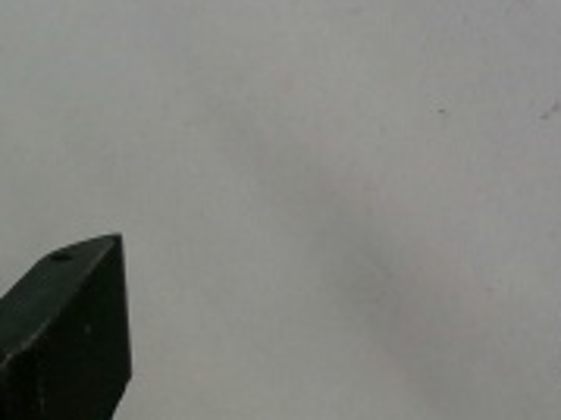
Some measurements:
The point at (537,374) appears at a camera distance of 7.6 in.
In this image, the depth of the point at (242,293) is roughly 7.9 in.
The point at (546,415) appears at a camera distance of 7.5 in.
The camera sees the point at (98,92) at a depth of 8.0 in.
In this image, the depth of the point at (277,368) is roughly 7.9 in.
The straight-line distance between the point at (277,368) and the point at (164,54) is 3.9 in.
